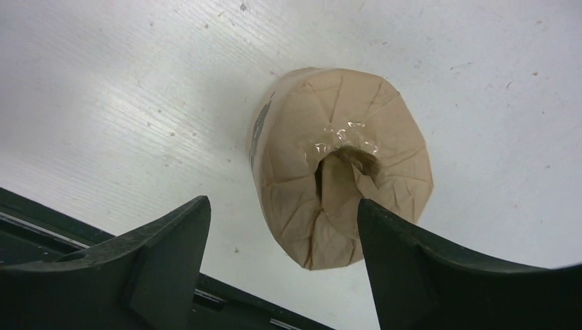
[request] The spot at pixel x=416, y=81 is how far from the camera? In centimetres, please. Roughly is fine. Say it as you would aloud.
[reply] twenty-seven centimetres
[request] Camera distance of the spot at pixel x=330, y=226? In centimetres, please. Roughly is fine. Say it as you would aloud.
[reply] fifteen centimetres
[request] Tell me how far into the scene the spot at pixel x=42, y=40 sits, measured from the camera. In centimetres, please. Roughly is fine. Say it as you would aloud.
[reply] twenty-one centimetres
